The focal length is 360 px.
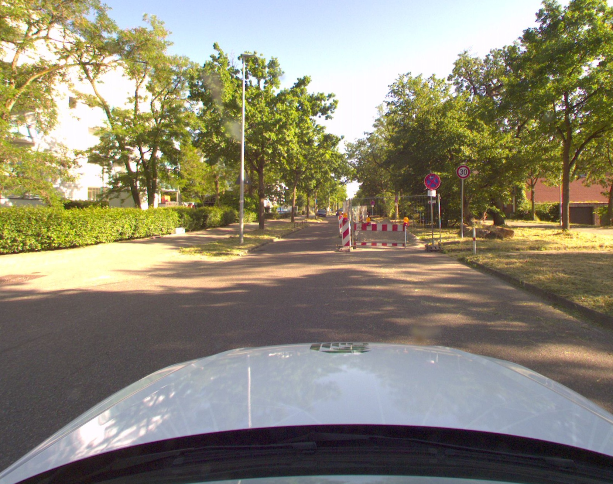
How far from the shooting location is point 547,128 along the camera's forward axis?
16713 mm

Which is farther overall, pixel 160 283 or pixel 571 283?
pixel 160 283

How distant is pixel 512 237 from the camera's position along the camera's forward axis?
1475cm

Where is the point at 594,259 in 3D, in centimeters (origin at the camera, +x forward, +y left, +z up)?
(873, -741, -46)

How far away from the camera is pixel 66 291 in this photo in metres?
8.06

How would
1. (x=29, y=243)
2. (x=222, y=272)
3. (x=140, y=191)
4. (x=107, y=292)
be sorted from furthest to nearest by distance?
(x=140, y=191), (x=29, y=243), (x=222, y=272), (x=107, y=292)

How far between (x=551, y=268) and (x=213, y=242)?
534 inches

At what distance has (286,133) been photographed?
777 inches

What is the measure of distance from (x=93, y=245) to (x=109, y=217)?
1.30m

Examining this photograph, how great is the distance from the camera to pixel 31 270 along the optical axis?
1038 cm

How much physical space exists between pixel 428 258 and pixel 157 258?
29.1 ft

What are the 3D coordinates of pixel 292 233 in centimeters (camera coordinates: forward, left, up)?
(2531, 92, 65)

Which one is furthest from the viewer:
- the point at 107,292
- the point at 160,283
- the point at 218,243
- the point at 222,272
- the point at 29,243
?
the point at 218,243

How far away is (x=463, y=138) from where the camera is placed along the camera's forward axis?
1868 centimetres

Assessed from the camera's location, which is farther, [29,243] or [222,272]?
[29,243]

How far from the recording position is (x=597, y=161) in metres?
23.0

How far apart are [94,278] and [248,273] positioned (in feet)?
12.6

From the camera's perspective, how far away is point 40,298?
7.40m

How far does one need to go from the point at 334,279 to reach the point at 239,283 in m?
2.08

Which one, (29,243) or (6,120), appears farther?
(6,120)

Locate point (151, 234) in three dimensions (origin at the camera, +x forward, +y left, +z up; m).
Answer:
(19.59, 8.04, 0.48)

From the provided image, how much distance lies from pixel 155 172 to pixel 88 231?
39.4ft

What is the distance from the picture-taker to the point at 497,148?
765 inches
